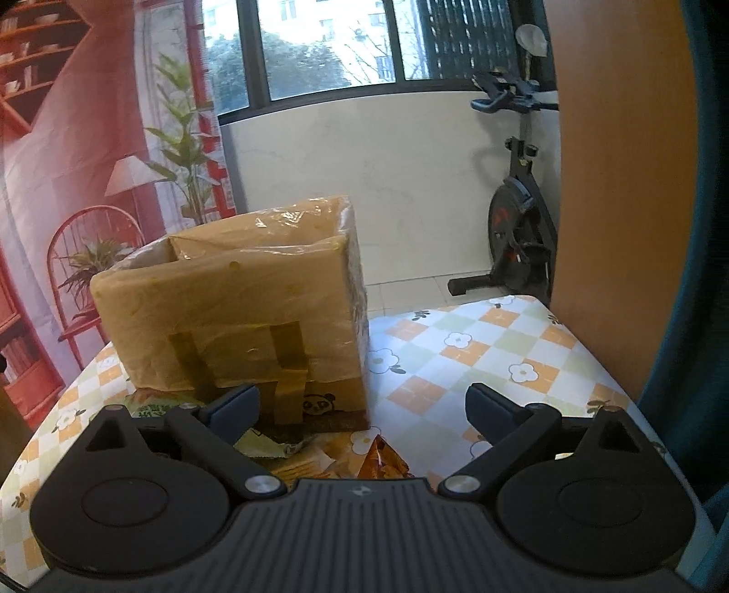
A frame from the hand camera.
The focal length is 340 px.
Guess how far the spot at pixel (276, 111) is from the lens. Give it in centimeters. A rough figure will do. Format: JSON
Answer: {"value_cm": 141}
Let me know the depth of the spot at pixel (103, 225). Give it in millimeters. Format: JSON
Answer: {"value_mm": 876}
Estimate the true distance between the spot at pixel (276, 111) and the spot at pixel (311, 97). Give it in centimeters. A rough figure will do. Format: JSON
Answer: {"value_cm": 19}
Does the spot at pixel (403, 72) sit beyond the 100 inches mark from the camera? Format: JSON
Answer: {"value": false}
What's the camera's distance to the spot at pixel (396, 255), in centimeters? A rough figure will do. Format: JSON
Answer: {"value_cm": 174}
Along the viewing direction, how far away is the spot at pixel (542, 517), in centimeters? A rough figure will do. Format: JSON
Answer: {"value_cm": 4}
